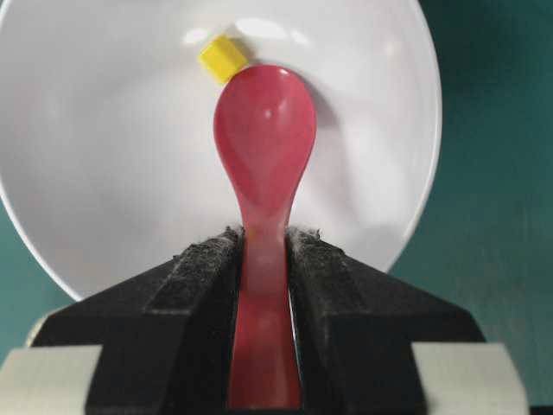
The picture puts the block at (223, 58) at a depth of 21.1 centimetres.
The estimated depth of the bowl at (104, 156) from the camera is 22.3 centimetres.
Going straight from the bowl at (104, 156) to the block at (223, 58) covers 6.1 centimetres.
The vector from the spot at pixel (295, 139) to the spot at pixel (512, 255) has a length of 10.6 centimetres.
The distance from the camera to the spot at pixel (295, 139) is 19.1 centimetres.
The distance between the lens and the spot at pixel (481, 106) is 22.1 centimetres.
